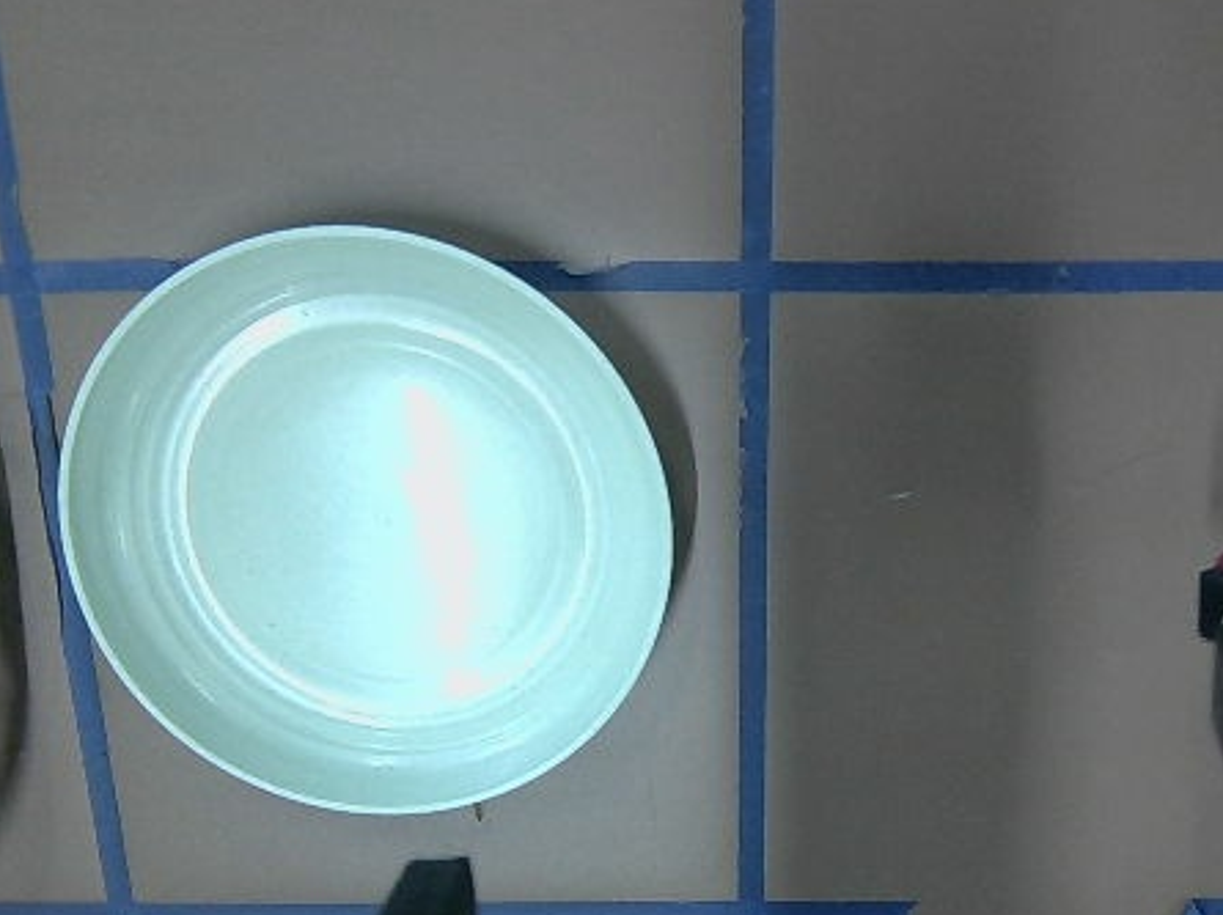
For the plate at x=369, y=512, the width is 19.7 centimetres.
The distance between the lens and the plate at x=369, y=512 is 43.6 centimetres.
